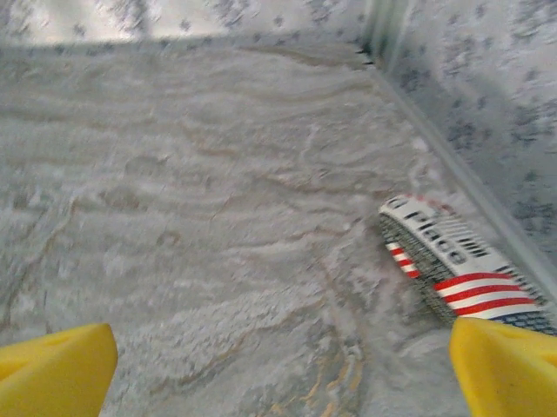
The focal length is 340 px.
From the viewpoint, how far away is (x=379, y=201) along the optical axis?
261 mm

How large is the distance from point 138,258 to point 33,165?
0.425 ft

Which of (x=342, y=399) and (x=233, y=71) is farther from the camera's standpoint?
(x=233, y=71)

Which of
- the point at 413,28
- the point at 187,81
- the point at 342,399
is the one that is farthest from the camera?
the point at 413,28

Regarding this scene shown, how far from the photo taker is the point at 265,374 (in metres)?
0.178

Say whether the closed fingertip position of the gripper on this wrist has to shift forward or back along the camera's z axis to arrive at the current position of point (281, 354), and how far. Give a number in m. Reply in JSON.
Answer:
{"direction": "forward", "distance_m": 0.092}

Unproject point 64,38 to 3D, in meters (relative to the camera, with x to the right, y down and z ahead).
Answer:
(-0.243, -0.193, 0.380)

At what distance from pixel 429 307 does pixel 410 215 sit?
0.058 m

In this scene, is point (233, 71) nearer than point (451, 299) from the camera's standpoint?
No

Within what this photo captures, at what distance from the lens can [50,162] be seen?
0.871 ft

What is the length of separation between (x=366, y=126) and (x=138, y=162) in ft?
0.676

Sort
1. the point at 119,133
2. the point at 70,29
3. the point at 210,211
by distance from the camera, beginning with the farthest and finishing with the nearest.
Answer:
the point at 70,29 > the point at 119,133 > the point at 210,211

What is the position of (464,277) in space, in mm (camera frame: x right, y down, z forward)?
(98, 37, 179)

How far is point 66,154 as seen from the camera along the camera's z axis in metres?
0.272

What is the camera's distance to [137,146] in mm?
284

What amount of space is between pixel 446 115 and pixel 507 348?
0.373 m

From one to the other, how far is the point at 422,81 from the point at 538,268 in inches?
10.49

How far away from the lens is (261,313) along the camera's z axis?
0.199 meters

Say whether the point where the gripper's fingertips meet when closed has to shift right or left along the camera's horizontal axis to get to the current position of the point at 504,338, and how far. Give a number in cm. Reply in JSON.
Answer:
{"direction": "right", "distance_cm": 4.9}

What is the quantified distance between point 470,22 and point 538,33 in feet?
0.252

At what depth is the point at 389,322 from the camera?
200mm

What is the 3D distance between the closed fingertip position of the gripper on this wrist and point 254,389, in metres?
0.099

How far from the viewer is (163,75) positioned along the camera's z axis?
1.167 ft

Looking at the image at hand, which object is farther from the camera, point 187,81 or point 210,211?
point 187,81

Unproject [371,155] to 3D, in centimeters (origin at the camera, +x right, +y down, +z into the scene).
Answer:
(7.9, -4.7, 29.5)

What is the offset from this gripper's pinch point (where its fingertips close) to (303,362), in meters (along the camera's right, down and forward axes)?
(0.012, 0.048, 0.090)

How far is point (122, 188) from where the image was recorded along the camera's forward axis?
0.253m
